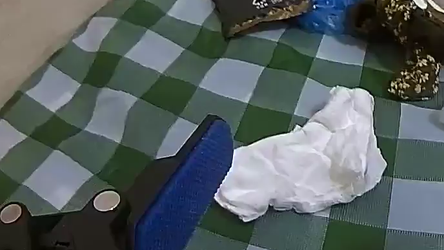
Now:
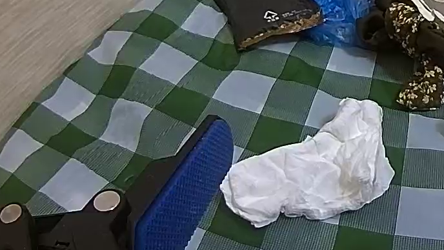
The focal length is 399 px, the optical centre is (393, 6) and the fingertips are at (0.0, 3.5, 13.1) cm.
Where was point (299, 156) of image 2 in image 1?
[289, 147]
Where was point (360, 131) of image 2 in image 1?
[351, 121]
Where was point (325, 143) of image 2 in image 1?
[315, 133]
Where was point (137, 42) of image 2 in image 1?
[123, 29]
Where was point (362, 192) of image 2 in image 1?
[353, 185]
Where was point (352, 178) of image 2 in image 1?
[343, 170]
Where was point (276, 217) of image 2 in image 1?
[265, 210]
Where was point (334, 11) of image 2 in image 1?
out of view
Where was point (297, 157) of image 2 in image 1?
[287, 148]
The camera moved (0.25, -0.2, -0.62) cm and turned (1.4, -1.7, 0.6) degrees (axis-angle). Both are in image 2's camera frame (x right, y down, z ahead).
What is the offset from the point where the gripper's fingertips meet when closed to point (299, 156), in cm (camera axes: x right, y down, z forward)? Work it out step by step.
In image 1: (289, 147)
Lens distortion: too large to triangulate
Estimated depth ≈ 18.4 cm
Right of the camera ≈ -4.6 cm
Down from the camera ≈ 7.4 cm
Offset = (right, down, depth) − fingertips = (-4.6, 7.4, 18.4) − (0.0, 3.5, 13.1) = (-4.6, 3.9, 5.3) cm
Is that point where the fingertips would close? no
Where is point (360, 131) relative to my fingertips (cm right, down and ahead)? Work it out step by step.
In image 1: (351, 121)
Lens distortion: small
Corrected for the turn = (351, 121) rotated by (-1.4, 1.7, -0.6) degrees = (364, 132)
Parallax in x = 364 − 360 = 4 px, too small to triangulate
Estimated depth ≈ 20.1 cm
Right of the camera ≈ -1.7 cm
Down from the camera ≈ 6.5 cm
Offset = (right, down, depth) − fingertips = (-1.7, 6.5, 20.1) − (0.0, 3.5, 13.1) = (-1.7, 3.0, 7.0) cm
Is that point where the fingertips would close? no
